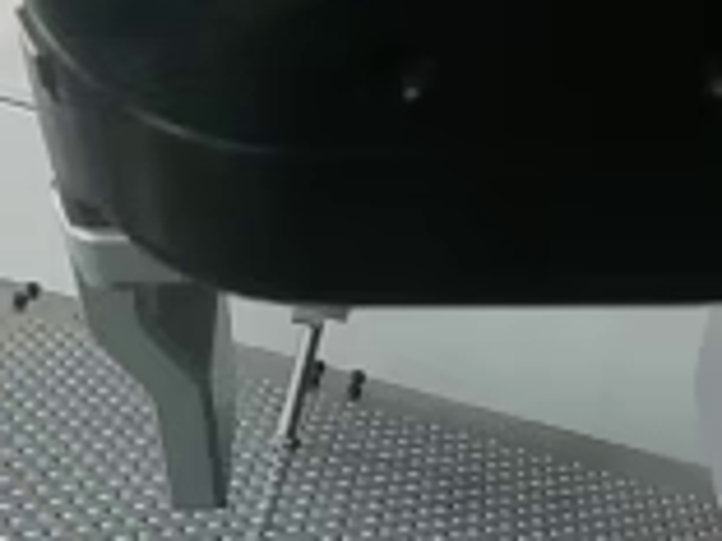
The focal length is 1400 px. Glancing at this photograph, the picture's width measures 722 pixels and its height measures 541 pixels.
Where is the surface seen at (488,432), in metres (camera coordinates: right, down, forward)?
(0.088, 0.112, 0.965)

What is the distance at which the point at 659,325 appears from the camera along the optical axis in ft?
4.770

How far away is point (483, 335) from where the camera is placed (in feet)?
4.839

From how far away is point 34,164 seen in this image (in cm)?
147.6

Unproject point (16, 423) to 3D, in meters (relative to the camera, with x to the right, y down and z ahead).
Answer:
(-0.196, 0.087, 0.794)

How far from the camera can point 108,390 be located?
0.872m

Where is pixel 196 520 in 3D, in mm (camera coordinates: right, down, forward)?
(-87, 131, 732)

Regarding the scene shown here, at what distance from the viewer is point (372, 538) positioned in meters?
0.763

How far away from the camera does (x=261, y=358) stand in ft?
3.256

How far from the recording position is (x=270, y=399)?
0.920 metres

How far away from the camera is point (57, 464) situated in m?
0.755

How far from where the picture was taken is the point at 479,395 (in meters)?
1.489
